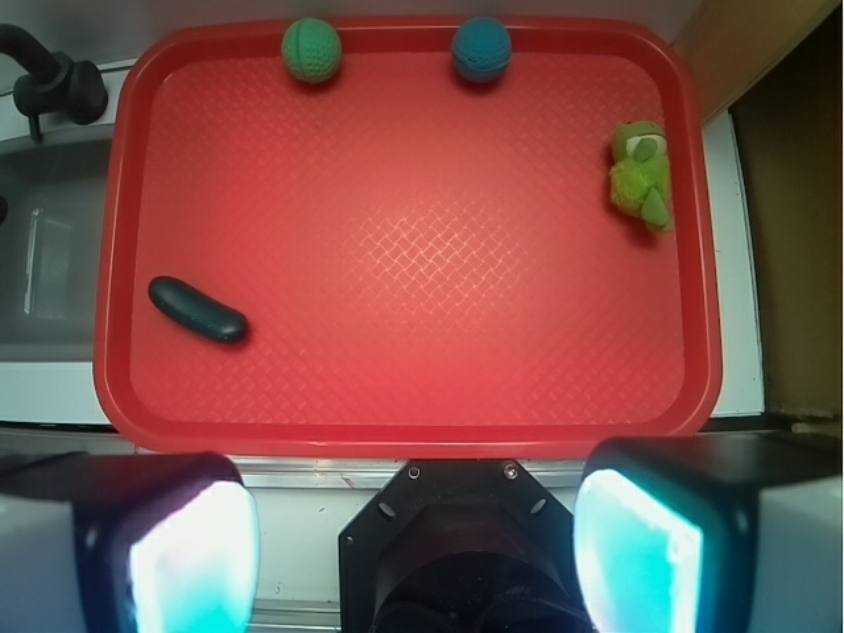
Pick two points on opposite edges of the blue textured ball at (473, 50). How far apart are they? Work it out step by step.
Physical size ≈ 4.0 cm
Opposite edges: (452, 50), (511, 50)
Apparent size = 511 − 452 = 59 px
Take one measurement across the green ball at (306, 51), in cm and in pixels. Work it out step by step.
Physical size ≈ 4.4 cm
Opposite edges: (281, 51), (342, 51)
Apparent size = 342 − 281 = 61 px
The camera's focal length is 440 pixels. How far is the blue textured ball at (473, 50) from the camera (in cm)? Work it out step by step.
Depth = focal length × physical size / apparent size = 440 × 4.0 / 59 = 29.8 cm
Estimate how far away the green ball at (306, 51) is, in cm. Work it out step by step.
Depth = focal length × physical size / apparent size = 440 × 4.4 / 61 = 31.7 cm
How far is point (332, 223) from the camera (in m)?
0.31
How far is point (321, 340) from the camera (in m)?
0.30
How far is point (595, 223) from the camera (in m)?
0.31
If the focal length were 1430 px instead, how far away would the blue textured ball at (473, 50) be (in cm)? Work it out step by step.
Depth = focal length × physical size / apparent size = 1430 × 4.0 / 59 = 96.9 cm
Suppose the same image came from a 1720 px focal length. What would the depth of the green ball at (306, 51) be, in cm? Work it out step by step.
Depth = focal length × physical size / apparent size = 1720 × 4.4 / 61 = 124.1 cm
